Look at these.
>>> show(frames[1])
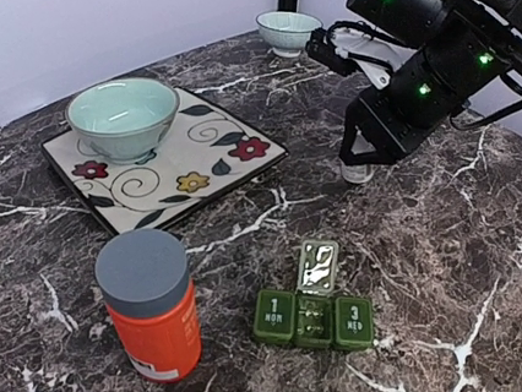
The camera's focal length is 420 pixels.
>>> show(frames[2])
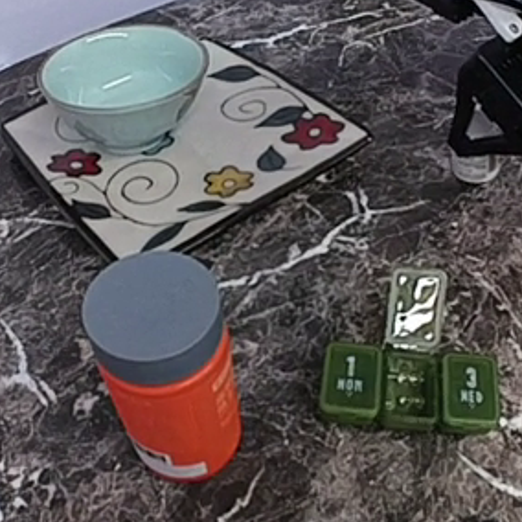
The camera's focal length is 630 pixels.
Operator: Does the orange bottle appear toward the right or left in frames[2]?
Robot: left
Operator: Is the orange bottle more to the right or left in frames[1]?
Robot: left
